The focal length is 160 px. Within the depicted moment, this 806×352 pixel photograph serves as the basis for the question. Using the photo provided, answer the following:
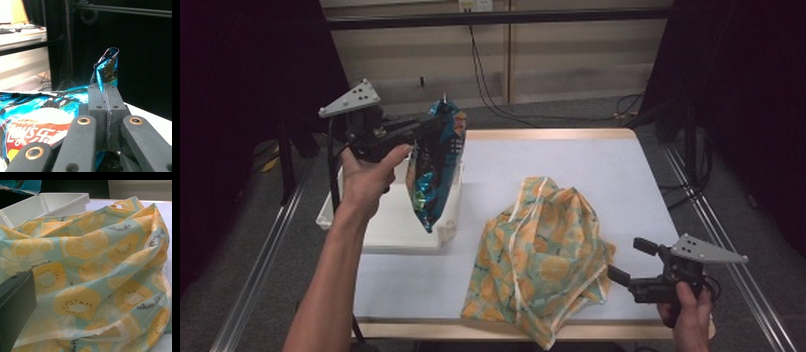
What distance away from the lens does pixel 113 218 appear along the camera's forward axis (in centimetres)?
27.6

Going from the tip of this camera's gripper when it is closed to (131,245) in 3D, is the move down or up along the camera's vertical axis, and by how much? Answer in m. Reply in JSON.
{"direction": "up", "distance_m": 0.030}

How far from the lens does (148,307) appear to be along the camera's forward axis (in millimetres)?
158

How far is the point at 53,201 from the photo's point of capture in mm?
590

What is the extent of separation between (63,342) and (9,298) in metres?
0.142

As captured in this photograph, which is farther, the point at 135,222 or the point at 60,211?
the point at 60,211

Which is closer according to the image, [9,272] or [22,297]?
[22,297]

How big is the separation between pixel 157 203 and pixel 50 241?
439 millimetres

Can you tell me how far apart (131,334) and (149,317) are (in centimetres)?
2.6

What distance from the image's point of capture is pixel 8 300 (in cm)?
6.5

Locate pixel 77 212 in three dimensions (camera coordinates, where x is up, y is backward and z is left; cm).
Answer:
(14.9, -43.6, 2.2)

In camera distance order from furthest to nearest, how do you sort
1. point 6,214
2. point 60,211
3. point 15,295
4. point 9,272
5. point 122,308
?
point 6,214
point 60,211
point 122,308
point 9,272
point 15,295

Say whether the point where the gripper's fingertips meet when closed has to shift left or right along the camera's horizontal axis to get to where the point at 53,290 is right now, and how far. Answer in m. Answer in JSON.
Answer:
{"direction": "left", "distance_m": 0.048}

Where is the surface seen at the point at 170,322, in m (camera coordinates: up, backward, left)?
(-0.066, -0.174, -0.098)

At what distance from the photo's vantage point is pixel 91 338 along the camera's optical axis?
17.0 centimetres

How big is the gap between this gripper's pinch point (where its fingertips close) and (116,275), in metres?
0.036

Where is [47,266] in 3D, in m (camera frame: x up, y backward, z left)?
(0.000, -0.150, 0.036)

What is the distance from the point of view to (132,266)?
0.497ft

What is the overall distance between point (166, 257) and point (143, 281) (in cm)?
4.8

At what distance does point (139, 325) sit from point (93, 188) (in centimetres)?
130.0

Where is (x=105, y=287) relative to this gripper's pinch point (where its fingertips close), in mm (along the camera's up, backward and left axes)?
(-15, -39, -3)

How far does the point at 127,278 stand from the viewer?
0.508ft

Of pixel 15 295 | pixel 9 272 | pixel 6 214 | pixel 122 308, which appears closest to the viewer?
pixel 15 295

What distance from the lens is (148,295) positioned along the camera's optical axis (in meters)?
0.180

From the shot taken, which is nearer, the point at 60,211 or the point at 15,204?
the point at 60,211

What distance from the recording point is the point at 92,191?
4.150 feet

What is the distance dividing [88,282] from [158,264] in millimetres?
107
